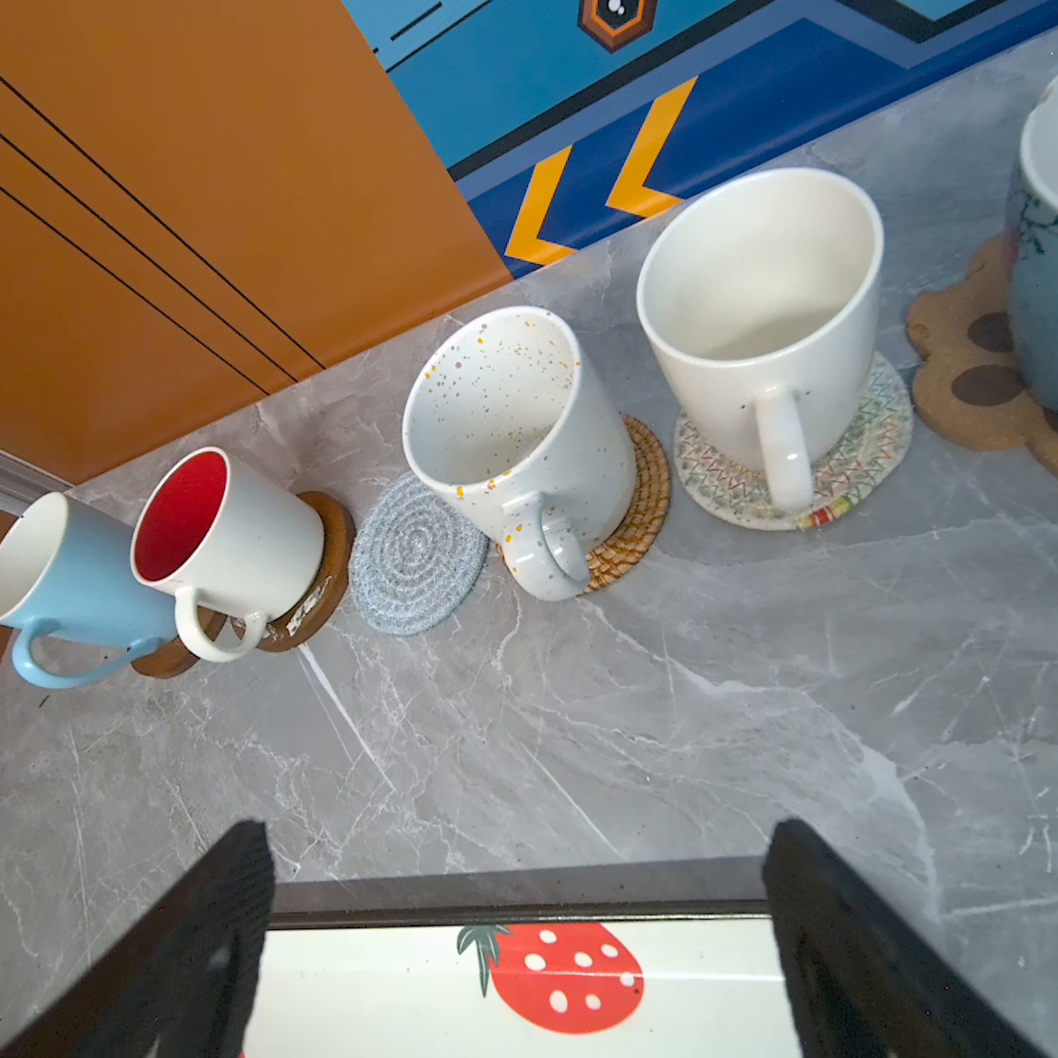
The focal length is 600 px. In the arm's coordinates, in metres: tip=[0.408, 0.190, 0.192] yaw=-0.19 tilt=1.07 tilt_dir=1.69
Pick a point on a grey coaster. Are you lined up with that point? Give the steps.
Grey coaster: pixel (415, 554)
Where the gripper would land if it went straight down: (740, 864)
Gap right in the image ≈ -0.166 m
Gap up in the image ≈ 0.160 m
Image right, in the arm's axes = (cos(yaw), sin(yaw)) = (cos(-0.19), sin(-0.19)) = (0.982, -0.189)
Image up, in the arm's axes = (-sin(yaw), cos(yaw)) = (0.189, 0.982)
Move = gap right × image right + gap up × image up = -0.166 × (0.982, -0.189) + 0.160 × (0.189, 0.982) = (-0.133, 0.188) m
New position = tip + move = (0.408, 0.190) + (-0.133, 0.188) = (0.275, 0.378) m
Length of the move = √((-0.133)² + 0.188²) = 0.230 m
Lined up (within 0.02 m)? 0.230 ≥ 0.02, so no
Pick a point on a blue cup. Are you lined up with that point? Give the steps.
Blue cup: pixel (67, 567)
Where the gripper would land if it went straight down: (740, 864)
Gap right in the image ≈ -0.353 m
Gap up in the image ≈ 0.152 m
Image right, in the arm's axes = (cos(yaw), sin(yaw)) = (cos(-0.19), sin(-0.19)) = (0.982, -0.189)
Image up, in the arm's axes = (-sin(yaw), cos(yaw)) = (0.189, 0.982)
Move = gap right × image right + gap up × image up = -0.353 × (0.982, -0.189) + 0.152 × (0.189, 0.982) = (-0.318, 0.216) m
New position = tip + move = (0.408, 0.190) + (-0.318, 0.216) = (0.090, 0.406) m
Length of the move = √((-0.318)² + 0.216²) = 0.384 m
Lined up (within 0.02 m)? 0.384 ≥ 0.02, so no
